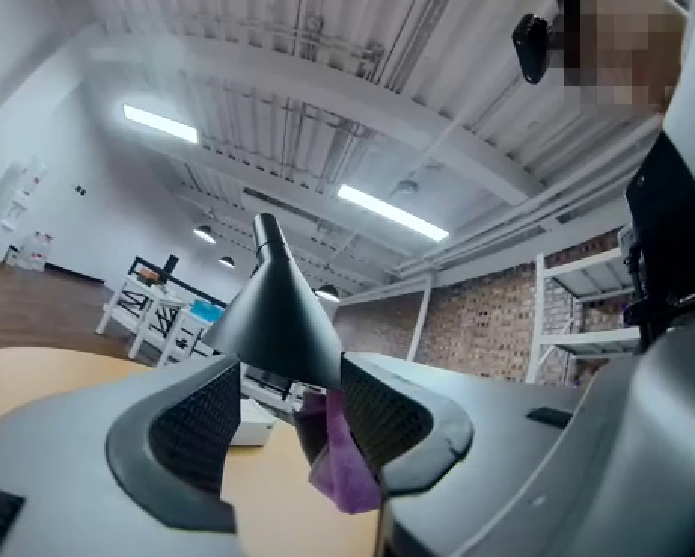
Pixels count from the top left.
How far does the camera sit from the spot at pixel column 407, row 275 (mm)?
4373 mm.

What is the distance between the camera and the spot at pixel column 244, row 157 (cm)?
273.0 cm.

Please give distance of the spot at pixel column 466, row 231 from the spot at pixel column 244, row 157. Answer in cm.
318.2 cm.

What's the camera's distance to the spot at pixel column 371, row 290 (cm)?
526.7 cm.

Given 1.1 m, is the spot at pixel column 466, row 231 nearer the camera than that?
No.

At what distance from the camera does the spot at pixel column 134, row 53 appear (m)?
0.871 m.

